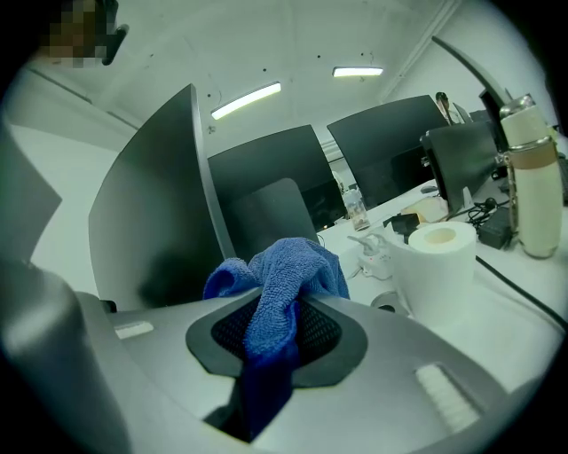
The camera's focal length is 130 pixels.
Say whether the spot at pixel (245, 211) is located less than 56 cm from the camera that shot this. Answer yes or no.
Yes.
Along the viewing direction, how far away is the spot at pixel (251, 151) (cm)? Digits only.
40.7
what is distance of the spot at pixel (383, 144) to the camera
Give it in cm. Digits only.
40.9
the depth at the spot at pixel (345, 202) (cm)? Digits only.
56.1
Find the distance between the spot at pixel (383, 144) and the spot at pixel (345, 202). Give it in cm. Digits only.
28.8
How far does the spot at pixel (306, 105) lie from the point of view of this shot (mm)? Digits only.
2550
